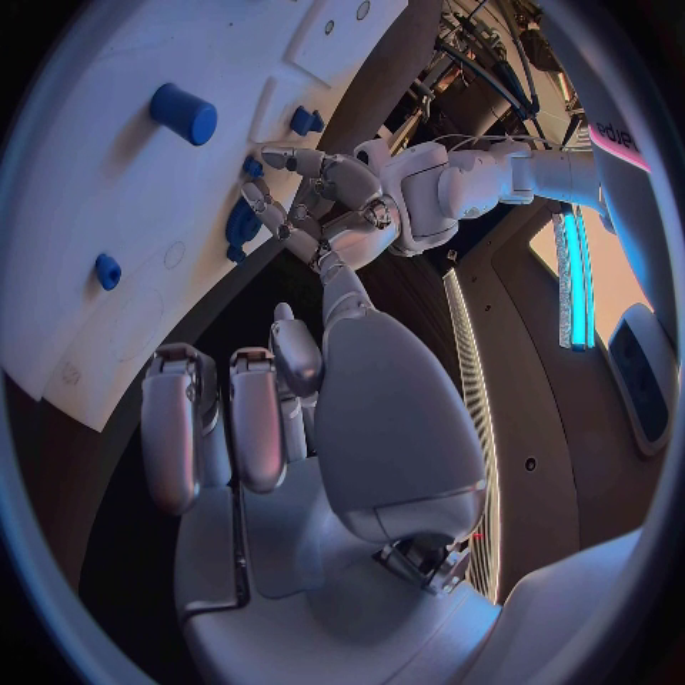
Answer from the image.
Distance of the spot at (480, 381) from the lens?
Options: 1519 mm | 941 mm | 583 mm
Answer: 1519 mm
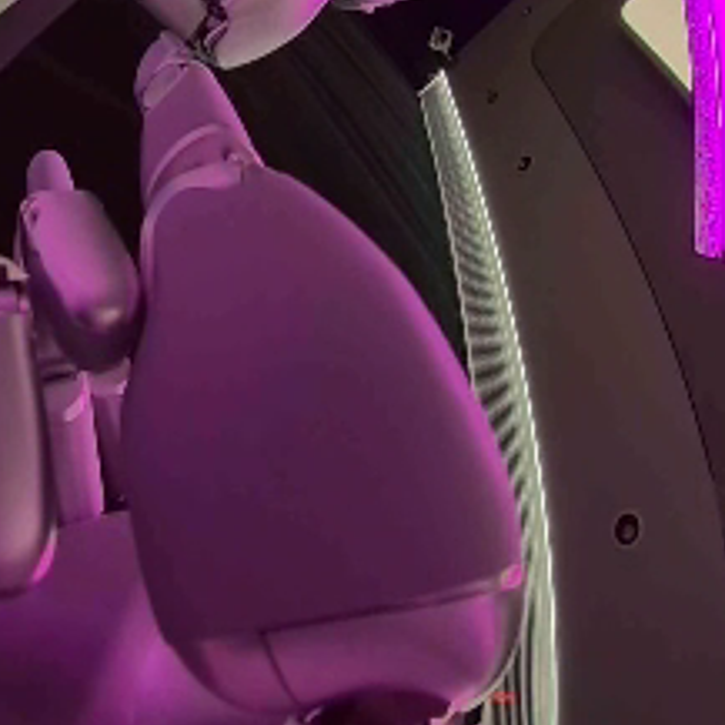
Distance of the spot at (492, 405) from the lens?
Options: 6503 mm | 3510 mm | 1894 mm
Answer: 1894 mm
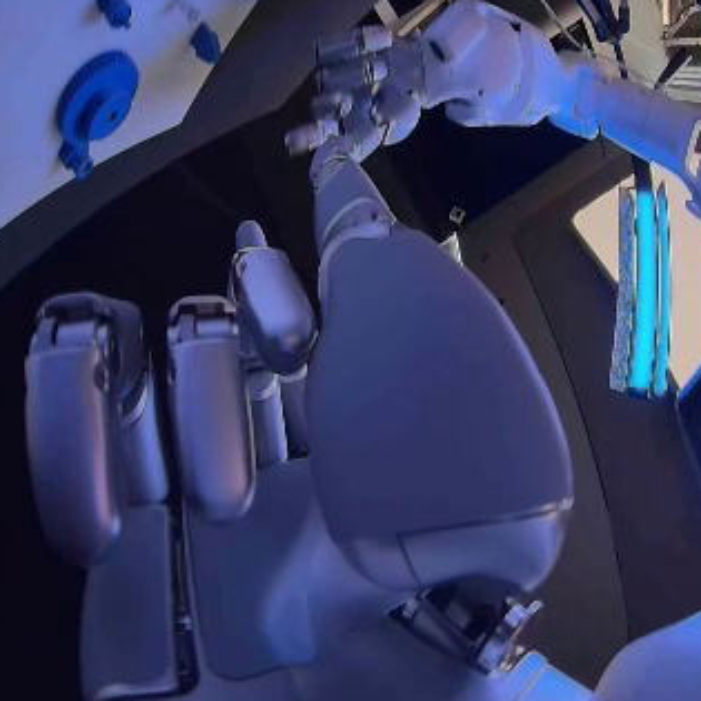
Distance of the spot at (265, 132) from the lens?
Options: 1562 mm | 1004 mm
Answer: 1004 mm
